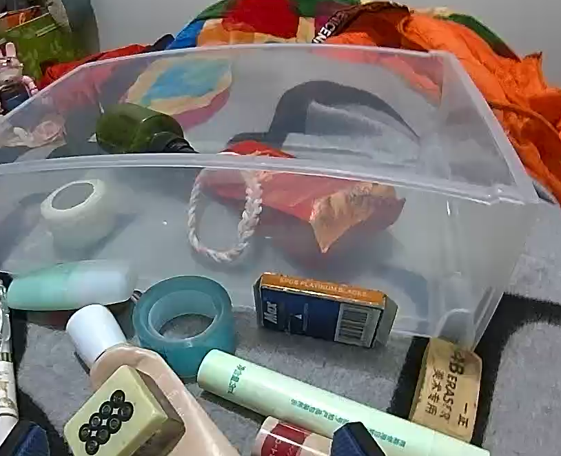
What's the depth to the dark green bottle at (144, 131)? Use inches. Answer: The distance from the camera to the dark green bottle at (144, 131) is 9.9 inches.
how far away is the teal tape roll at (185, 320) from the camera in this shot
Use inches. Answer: The teal tape roll at (185, 320) lies at roughly 6.9 inches from the camera.
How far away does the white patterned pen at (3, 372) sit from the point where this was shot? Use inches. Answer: Relative to the camera, the white patterned pen at (3, 372) sits at a depth of 5.4 inches.
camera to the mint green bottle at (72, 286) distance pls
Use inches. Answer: The image puts the mint green bottle at (72, 286) at a depth of 6.4 inches.
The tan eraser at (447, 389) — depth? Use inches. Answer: The depth of the tan eraser at (447, 389) is 5.4 inches.
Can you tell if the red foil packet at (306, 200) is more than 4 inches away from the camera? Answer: Yes.
